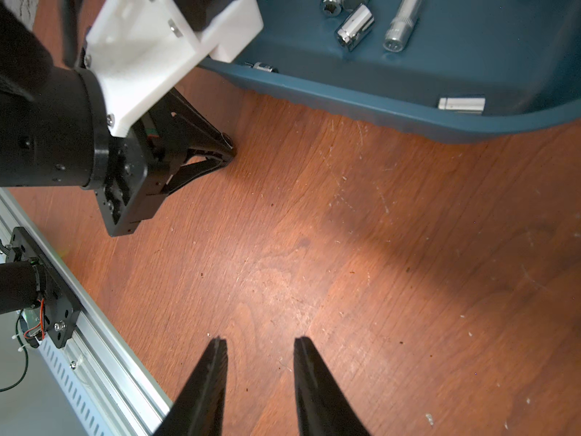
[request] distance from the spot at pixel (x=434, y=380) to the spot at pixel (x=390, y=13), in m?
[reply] 0.221 m
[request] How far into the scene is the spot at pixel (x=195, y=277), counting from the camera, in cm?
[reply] 22.7 cm
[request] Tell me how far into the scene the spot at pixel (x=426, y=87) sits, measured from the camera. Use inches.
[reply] 6.3 in
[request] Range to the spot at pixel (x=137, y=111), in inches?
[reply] 4.5 in
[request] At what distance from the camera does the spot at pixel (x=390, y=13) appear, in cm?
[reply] 16.8 cm
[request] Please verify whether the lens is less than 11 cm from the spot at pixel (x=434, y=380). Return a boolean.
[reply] False
